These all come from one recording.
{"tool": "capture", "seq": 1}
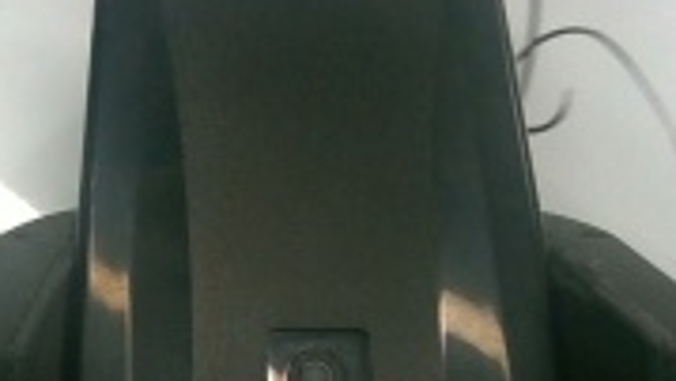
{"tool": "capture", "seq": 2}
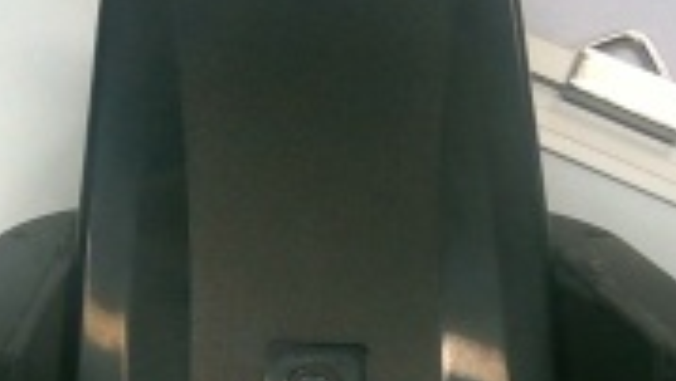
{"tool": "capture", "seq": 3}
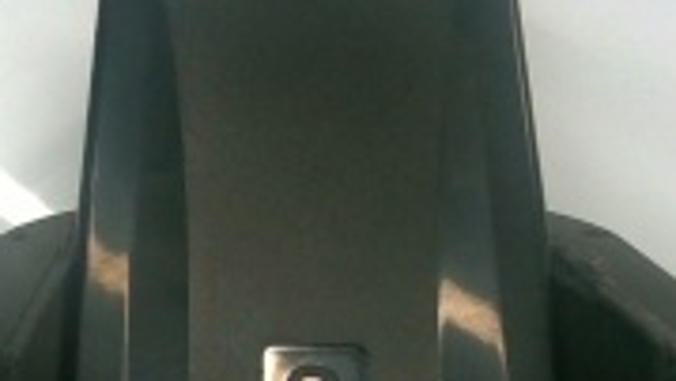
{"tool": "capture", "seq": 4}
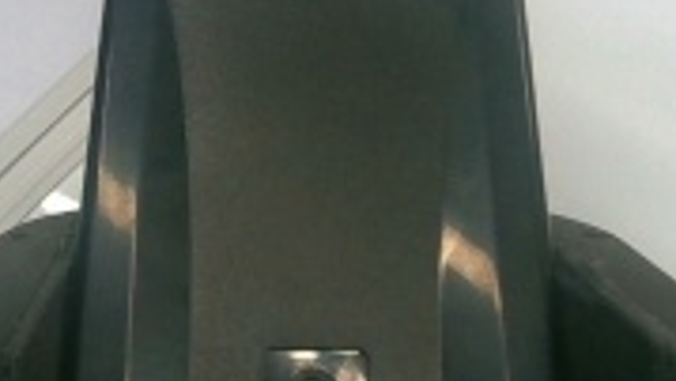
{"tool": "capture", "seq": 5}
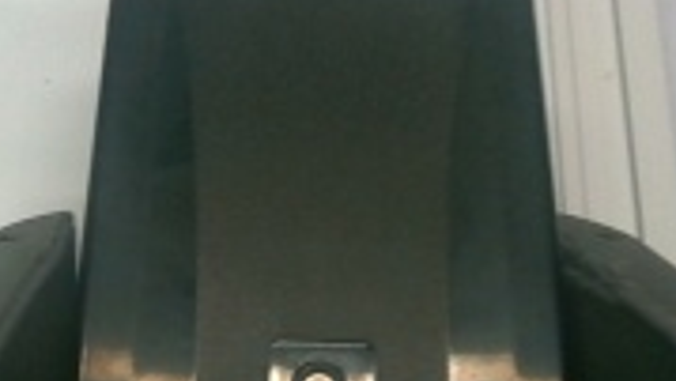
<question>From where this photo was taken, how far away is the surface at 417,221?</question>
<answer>Roughly 3.3 inches</answer>
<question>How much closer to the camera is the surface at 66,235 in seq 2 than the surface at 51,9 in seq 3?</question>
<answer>2.0 inches</answer>
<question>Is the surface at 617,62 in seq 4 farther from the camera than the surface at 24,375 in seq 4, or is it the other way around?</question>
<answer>The surface at 617,62 in seq 4</answer>
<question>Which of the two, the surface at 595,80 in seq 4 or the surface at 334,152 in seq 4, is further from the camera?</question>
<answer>The surface at 595,80 in seq 4</answer>
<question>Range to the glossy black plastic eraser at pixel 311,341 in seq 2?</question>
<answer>Roughly 2.9 inches</answer>
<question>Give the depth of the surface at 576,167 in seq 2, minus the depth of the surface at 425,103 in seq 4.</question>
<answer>1.9 inches</answer>
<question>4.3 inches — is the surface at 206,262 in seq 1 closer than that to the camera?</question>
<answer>Yes</answer>
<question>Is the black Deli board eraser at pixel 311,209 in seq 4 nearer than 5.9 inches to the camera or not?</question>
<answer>Yes</answer>
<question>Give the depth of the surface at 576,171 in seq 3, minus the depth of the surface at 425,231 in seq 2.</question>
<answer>2.0 inches</answer>
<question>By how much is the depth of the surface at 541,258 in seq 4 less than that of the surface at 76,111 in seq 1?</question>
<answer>2.1 inches</answer>
